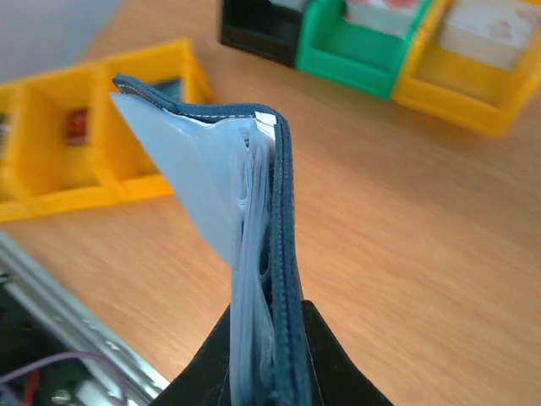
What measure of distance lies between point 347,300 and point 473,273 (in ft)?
0.431

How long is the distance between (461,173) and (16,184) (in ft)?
1.708

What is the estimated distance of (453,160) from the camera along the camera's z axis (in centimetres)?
37.2

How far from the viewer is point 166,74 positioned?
17.17 inches

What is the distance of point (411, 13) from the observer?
386 millimetres

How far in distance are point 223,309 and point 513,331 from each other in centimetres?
29.4

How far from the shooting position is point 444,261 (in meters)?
0.345

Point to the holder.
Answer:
[272,211]

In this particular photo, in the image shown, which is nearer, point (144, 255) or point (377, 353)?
point (377, 353)

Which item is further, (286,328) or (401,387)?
(401,387)

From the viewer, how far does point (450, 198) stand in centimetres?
36.1

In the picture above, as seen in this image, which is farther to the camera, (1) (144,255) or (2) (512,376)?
(1) (144,255)

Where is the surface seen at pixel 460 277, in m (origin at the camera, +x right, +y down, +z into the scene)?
(0.197, 0.079, 0.338)

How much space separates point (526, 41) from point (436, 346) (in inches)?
13.02

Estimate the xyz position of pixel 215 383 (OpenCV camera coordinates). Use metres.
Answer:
(-0.009, 0.030, 0.054)

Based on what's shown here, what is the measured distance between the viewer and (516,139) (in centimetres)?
36.3

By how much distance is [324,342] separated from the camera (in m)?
0.067

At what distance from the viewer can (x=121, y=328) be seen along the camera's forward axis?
1.305 feet
